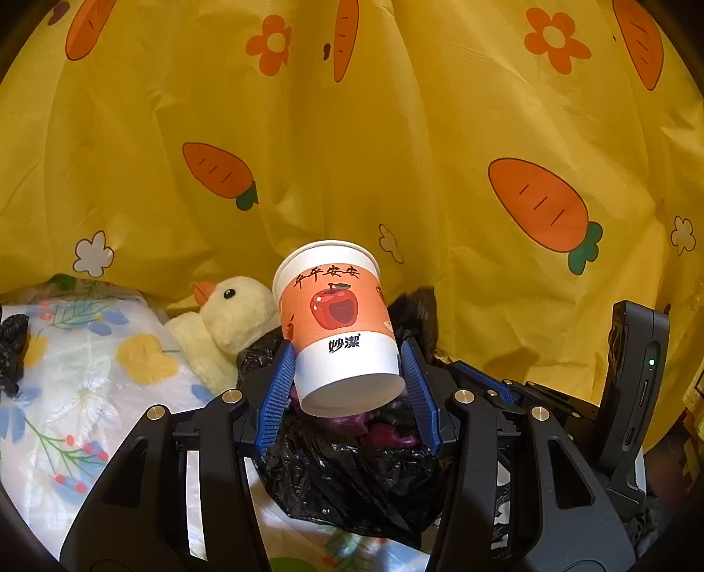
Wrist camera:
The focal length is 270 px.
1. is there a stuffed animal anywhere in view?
yes, there is
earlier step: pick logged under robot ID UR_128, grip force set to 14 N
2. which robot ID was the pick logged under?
The pick was logged under robot ID UR_128.
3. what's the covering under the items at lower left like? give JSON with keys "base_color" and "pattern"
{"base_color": "white", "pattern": "floral"}
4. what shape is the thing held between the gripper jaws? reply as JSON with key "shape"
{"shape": "tapered cylinder"}
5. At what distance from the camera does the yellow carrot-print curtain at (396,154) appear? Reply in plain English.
From where the picture was taken, the yellow carrot-print curtain at (396,154) is about 276 mm away.
